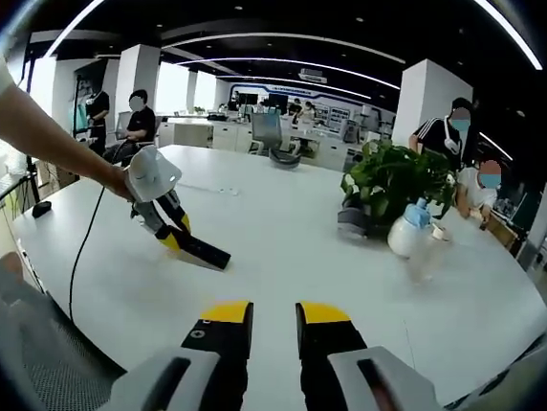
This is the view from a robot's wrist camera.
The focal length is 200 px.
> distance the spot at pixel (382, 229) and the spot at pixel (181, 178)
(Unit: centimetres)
75.7
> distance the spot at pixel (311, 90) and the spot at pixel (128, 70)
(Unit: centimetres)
482.9
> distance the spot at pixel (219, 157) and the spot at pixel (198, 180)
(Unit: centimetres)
40.9
